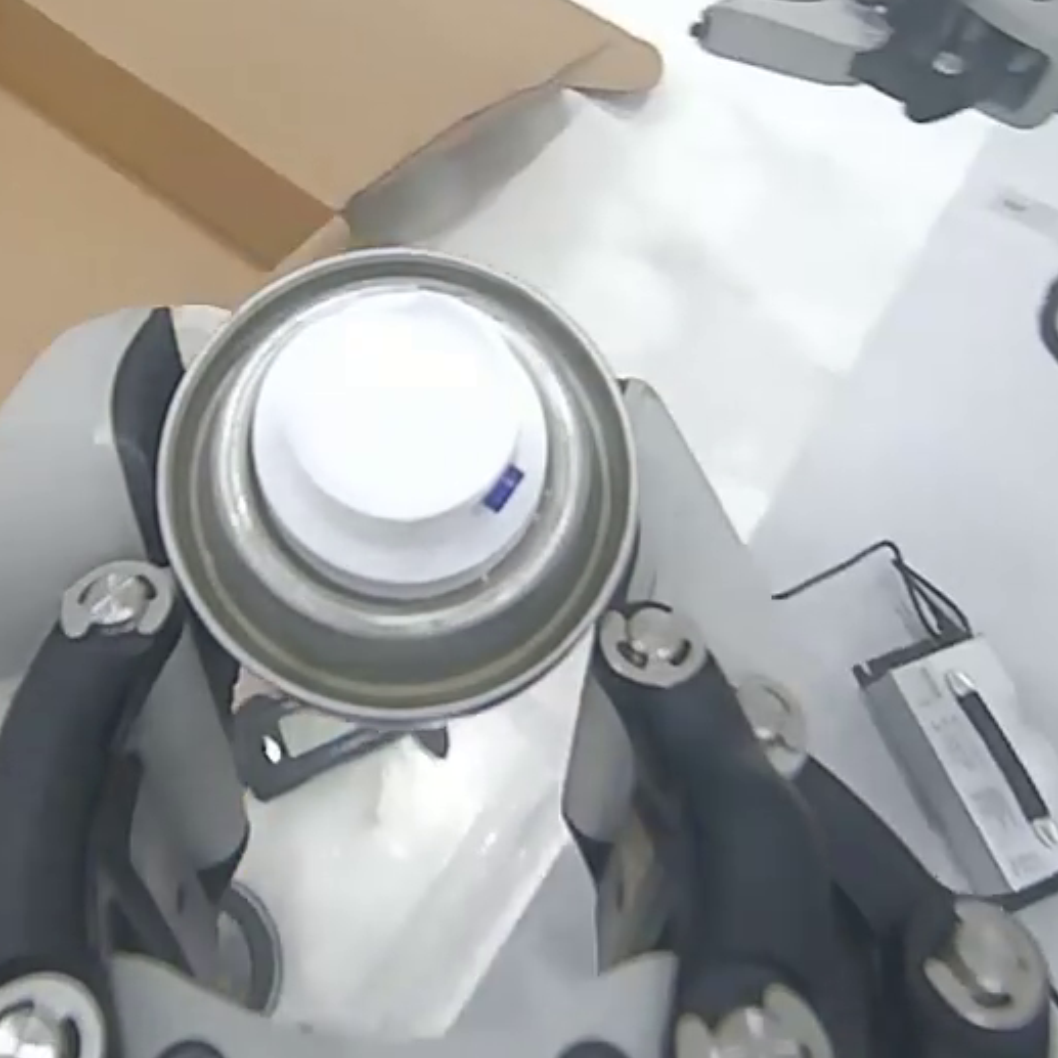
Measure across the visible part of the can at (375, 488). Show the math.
True span: about 4.9 cm
Edges: (158, 488), (635, 488)
Span in pixels = 635 - 158 = 477 px
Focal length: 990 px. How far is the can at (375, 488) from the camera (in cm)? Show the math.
Depth = focal length * true span / span in pixels = 990 * 4.9 / 477 = 10.2 cm
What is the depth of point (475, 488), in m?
0.093
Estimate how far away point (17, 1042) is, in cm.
6.0
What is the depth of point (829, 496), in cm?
126.0
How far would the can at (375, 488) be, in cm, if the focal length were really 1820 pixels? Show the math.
Depth = focal length * true span / span in pixels = 1820 * 4.9 / 477 = 18.7 cm
